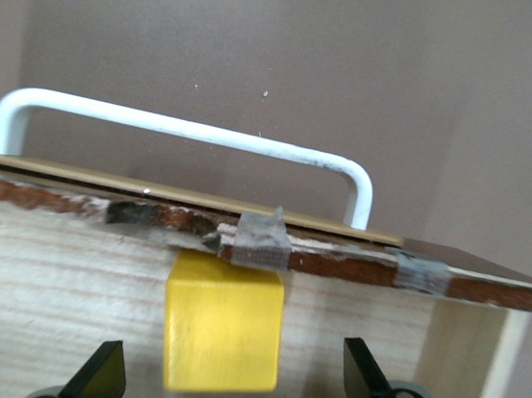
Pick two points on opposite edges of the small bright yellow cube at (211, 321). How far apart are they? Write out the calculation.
Actual size ~ 4.3 cm
Endpoints: (165, 320), (280, 324)
Size in the image = sqrt((280 - 165)**2 + (324 - 320)**2) = 115 px
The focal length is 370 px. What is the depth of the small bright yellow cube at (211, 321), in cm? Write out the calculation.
Distance = focal length * actual size / size in the image = 370 * 4.3 / 115 = 13.8 cm
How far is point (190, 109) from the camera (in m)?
0.29
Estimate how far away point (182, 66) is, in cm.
28.7
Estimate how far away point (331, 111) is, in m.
0.30
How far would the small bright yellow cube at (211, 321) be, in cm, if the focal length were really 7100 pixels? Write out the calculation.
Distance = focal length * actual size / size in the image = 7100 * 4.3 / 115 = 265.5 cm
